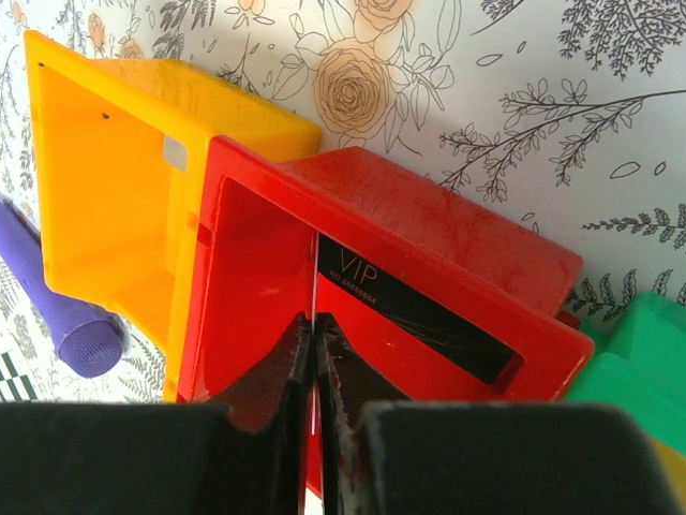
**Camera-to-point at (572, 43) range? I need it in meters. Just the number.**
0.153

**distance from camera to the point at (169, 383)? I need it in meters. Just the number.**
0.208

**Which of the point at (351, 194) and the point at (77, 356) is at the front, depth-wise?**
point at (351, 194)

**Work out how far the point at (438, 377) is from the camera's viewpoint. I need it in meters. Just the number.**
0.214

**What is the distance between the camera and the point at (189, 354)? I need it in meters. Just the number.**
0.190

